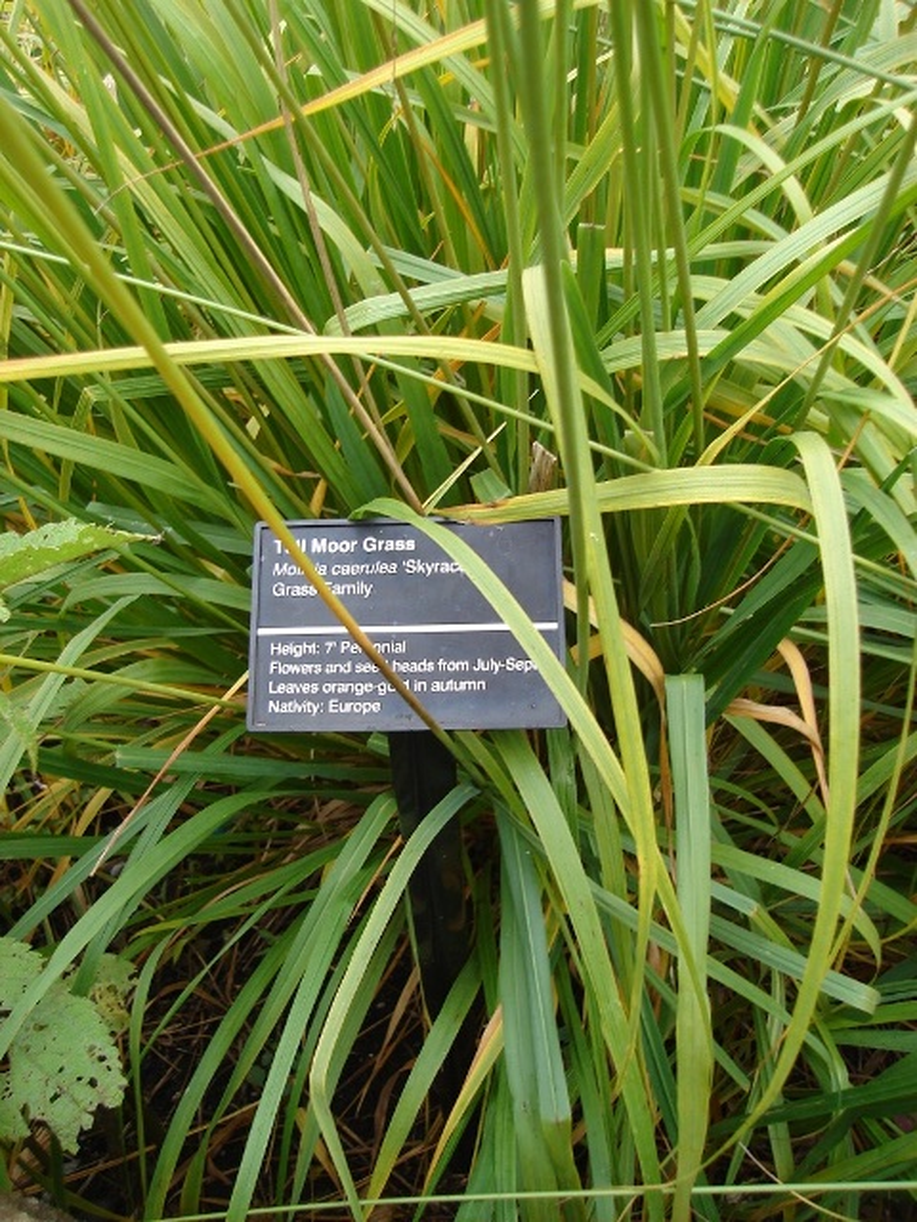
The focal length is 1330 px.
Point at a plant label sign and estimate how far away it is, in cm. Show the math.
Pixel: (402, 631)
Edge pixels: (253, 638), (562, 619)
Size in the image = √((562 - 253)² + (638 - 619)²) = 310 px
Actual size ≈ 12.1 cm
Depth = focal length · actual size / size in the image = 1330 · 12.1 / 310 = 51.9 cm
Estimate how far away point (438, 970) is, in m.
0.617
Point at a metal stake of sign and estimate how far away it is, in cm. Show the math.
Pixel: (438, 863)
Edge pixels: (419, 730), (438, 1012)
Size in the image = √((438 - 419)² + (1012 - 730)²) = 283 px
Actual size ≈ 12.6 cm
Depth = focal length · actual size / size in the image = 1330 · 12.6 / 283 = 59.2 cm
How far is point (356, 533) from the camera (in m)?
0.527
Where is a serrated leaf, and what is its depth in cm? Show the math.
Pixel: (65, 1066)
Edge pixels: (62, 986), (65, 1150)
Size in the image = √((65 - 62)² + (1150 - 986)²) = 164 px
Actual size ≈ 6.6 cm
Depth = focal length · actual size / size in the image = 1330 · 6.6 / 164 = 53.5 cm
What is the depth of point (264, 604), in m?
0.522
